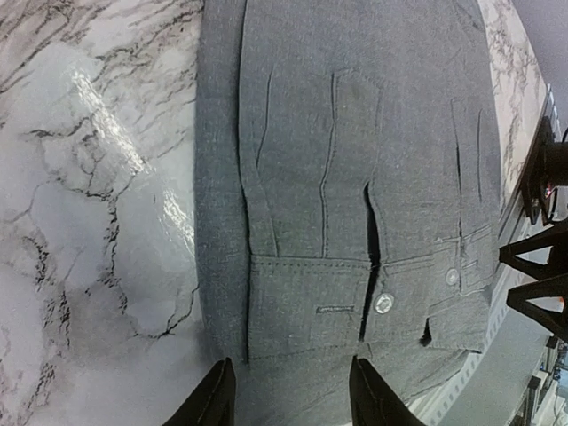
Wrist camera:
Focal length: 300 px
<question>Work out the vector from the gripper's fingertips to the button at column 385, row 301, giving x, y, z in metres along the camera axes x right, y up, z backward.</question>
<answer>(0.052, 0.008, -0.062)</answer>
